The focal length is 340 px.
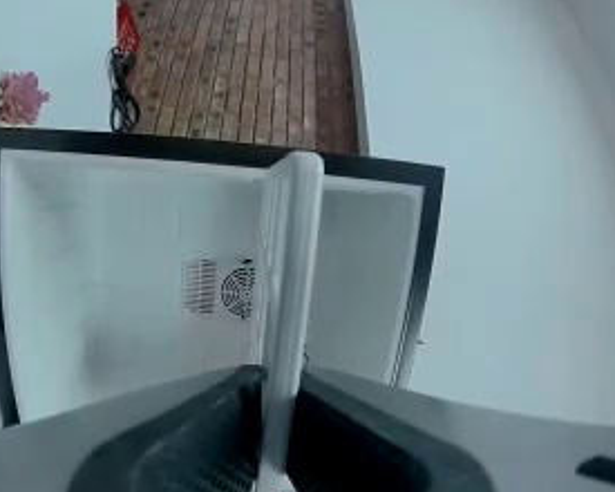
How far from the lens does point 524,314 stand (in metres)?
1.041

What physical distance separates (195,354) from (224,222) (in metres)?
0.223

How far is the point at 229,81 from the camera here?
115.5cm

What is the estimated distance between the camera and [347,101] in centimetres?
124.8

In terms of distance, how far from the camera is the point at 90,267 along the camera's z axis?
44.9 cm

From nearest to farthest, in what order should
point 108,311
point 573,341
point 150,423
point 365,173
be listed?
1. point 150,423
2. point 365,173
3. point 108,311
4. point 573,341

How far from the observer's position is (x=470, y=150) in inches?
45.74

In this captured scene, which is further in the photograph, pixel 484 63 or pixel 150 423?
pixel 484 63

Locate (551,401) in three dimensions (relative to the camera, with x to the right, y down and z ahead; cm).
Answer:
(81.8, 53.2, 98.5)

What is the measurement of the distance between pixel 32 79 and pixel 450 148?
1.207m

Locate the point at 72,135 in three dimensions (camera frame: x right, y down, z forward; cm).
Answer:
(-20.6, -9.5, 24.5)

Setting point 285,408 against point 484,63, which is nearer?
point 285,408

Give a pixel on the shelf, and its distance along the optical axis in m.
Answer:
[285,287], 0.092 m

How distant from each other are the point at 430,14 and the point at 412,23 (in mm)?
165

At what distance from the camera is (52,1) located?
0.297m

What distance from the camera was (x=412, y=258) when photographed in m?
0.326

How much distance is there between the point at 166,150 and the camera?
0.264 metres

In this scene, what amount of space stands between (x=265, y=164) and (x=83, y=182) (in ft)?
0.997
